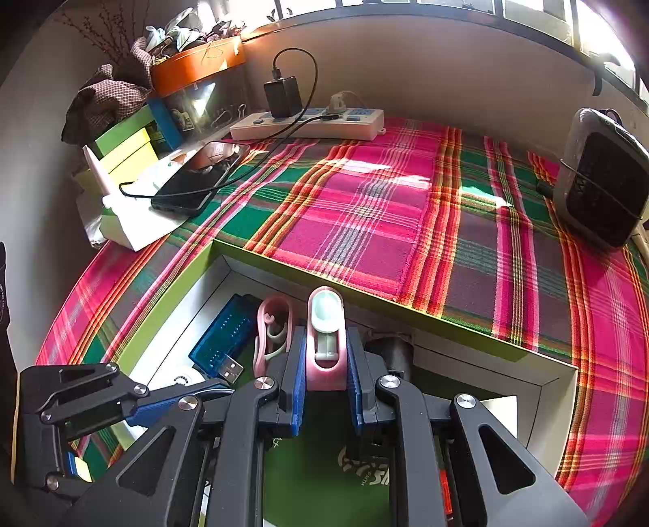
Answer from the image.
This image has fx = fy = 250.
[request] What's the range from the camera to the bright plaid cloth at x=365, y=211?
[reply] roughly 8.1 in
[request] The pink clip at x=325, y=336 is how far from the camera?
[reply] roughly 4.4 in
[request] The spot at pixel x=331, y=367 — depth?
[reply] roughly 4.2 in
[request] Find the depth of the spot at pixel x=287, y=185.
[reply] roughly 9.6 in
